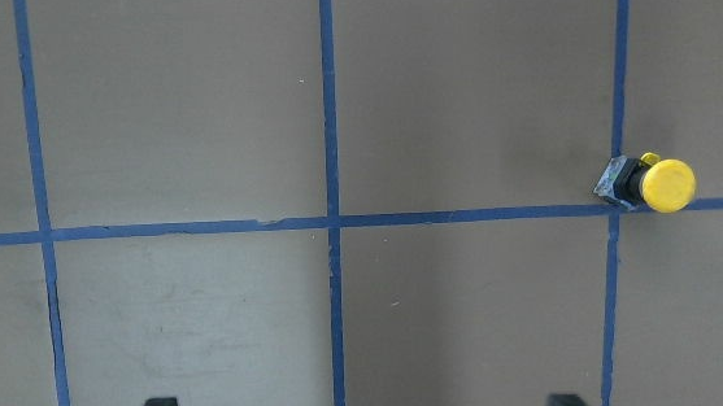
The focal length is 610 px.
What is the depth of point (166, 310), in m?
0.52
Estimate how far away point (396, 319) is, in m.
0.53
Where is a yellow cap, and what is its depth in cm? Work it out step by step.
Pixel: (669, 183)
Edges: (649, 205), (689, 166)
Apparent size = √((689 - 649)² + (205 - 166)²) = 56 px
Physical size ≈ 3.8 cm
Depth = focal length × physical size / apparent size = 610 × 3.8 / 56 = 41.4 cm
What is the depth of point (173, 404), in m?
0.14
